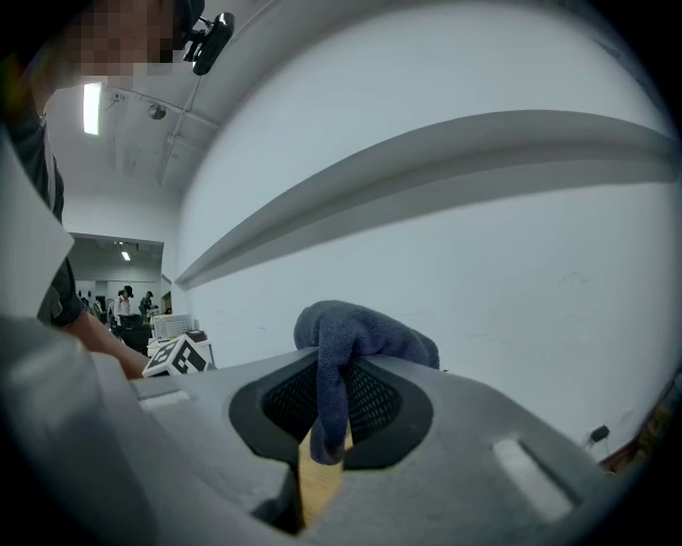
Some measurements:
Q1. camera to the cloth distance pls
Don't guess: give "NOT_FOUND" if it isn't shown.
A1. 91 mm.

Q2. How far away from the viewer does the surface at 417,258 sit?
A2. 422 mm.

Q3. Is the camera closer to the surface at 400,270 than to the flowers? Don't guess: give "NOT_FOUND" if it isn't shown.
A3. NOT_FOUND

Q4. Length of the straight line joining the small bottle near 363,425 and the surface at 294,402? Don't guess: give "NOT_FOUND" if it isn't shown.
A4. NOT_FOUND

